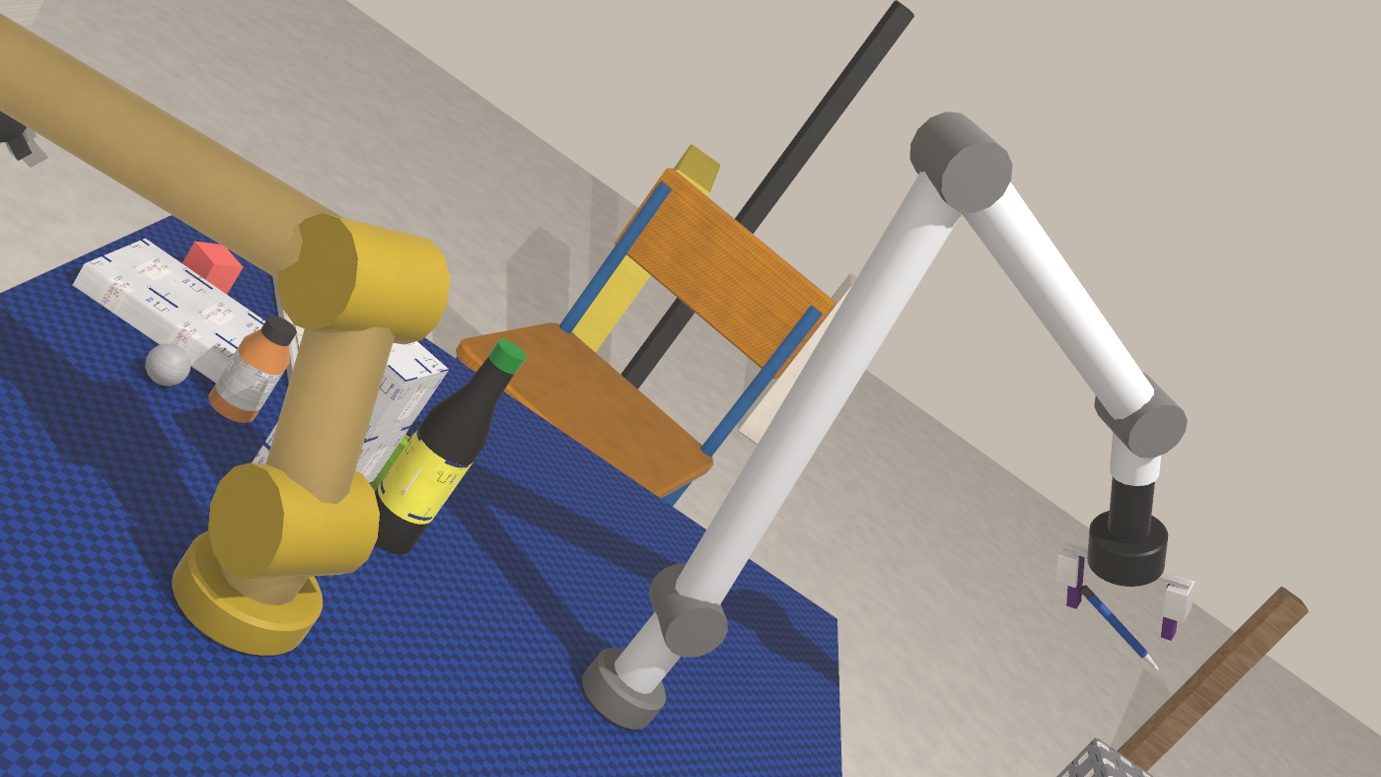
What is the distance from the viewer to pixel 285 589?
1.066m

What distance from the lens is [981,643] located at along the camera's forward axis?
4.130 meters

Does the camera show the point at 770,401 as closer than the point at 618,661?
No

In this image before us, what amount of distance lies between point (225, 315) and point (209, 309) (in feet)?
0.056

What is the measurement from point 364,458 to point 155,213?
219.3cm

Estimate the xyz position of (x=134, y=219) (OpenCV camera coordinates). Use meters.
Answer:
(-1.236, -0.376, 3.033)

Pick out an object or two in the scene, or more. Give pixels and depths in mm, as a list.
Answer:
- ball (168, 364): 1266 mm
- cube (213, 264): 1458 mm

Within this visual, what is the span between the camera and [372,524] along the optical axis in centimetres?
108.1

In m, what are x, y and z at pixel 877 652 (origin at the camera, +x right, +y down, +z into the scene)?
(0.494, 0.697, 3.604)

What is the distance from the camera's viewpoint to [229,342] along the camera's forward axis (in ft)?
4.501

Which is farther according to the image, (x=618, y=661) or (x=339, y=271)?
(x=618, y=661)

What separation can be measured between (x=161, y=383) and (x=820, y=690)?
0.815m

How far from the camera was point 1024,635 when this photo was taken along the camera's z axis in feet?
14.541

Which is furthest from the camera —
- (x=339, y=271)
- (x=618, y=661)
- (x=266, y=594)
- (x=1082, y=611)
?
(x=1082, y=611)

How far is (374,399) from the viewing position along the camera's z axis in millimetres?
1057

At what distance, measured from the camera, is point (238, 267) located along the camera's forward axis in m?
1.487

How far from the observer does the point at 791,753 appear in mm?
1451

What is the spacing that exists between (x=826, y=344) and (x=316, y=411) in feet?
1.383
